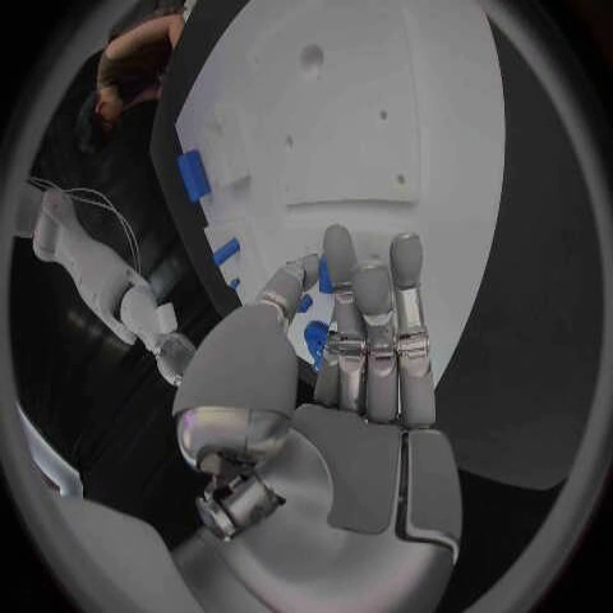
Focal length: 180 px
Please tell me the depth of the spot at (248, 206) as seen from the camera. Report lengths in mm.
About 184 millimeters
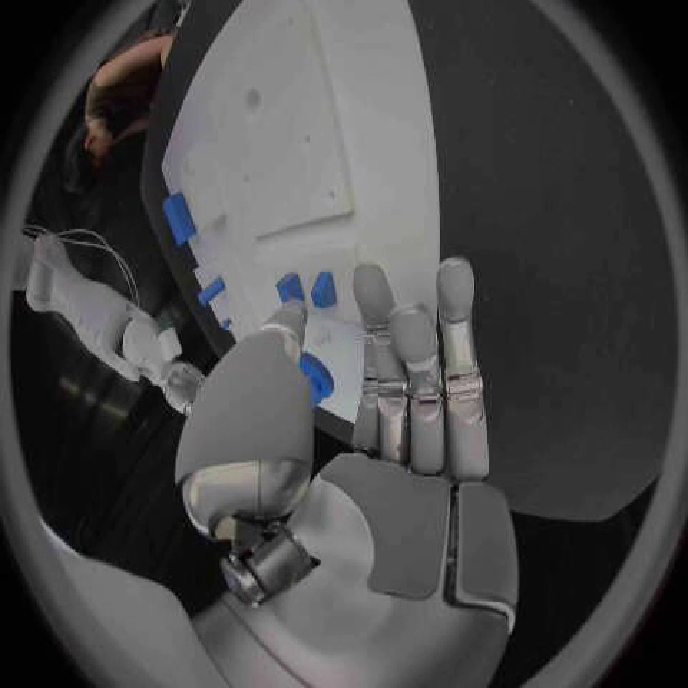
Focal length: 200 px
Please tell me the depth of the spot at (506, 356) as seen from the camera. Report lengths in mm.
About 107 millimeters
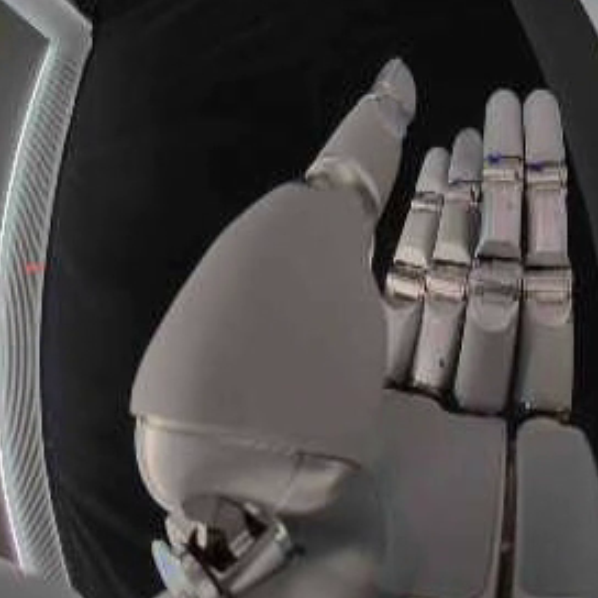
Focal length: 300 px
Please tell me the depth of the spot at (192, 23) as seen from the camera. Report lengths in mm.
About 826 millimeters
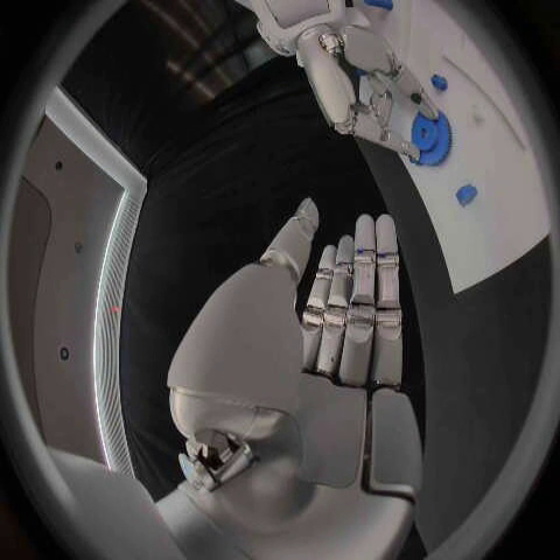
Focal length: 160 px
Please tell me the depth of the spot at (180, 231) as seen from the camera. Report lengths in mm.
About 811 millimeters
